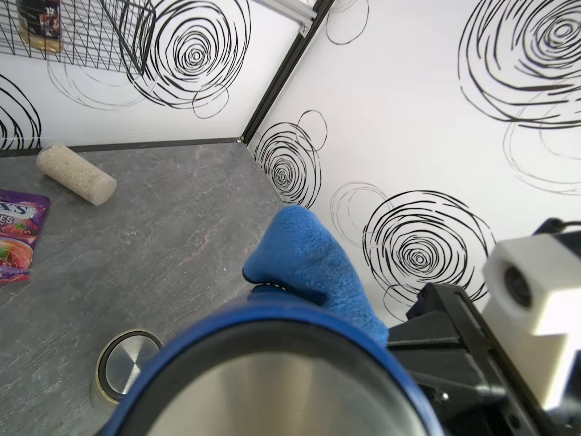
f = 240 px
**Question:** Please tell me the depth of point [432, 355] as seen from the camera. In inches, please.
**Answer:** Roughly 6.2 inches.

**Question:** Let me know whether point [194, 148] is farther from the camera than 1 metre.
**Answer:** No.

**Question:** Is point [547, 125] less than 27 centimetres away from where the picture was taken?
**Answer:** No.

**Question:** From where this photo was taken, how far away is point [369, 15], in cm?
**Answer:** Roughly 65.4 centimetres.

